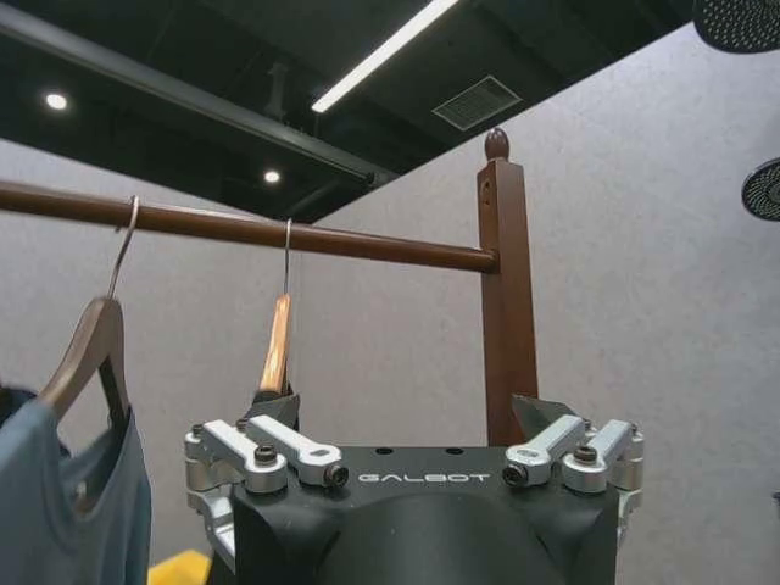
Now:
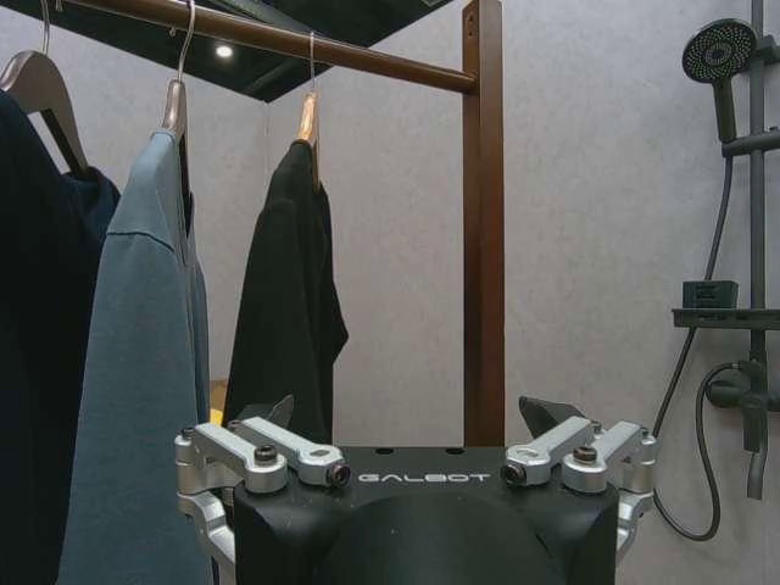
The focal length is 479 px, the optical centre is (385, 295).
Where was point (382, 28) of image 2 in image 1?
[418, 152]
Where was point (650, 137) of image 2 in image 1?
[710, 272]
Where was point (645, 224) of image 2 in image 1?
[718, 374]
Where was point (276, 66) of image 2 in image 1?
[319, 187]
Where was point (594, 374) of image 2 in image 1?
[674, 561]
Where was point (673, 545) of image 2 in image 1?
out of view
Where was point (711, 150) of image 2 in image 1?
out of view
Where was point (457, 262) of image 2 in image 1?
hidden
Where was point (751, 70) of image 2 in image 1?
out of view
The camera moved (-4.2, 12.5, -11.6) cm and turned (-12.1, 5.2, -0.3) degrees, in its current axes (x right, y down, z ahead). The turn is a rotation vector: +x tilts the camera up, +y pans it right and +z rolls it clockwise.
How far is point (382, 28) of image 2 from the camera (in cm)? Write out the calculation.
Match in image 1: (418, 152)
Lens distortion: small
With the camera's turn undone = (418, 152) rotated by (12.1, -5.2, 0.3) degrees = (376, 33)
Disparity in x = 376 - 382 = -6 px, too small to triangulate
Estimated depth: about 459.9 cm
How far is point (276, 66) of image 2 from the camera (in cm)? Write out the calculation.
Match in image 1: (319, 187)
Lens distortion: small
With the camera's turn undone = (319, 187) rotated by (12.1, -5.2, 0.3) degrees = (268, 70)
Disparity in x = 268 - 276 = -8 px, too small to triangulate
Estimated depth: about 493.4 cm
